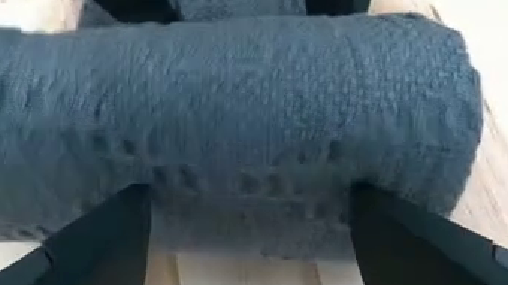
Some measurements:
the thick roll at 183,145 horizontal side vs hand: left
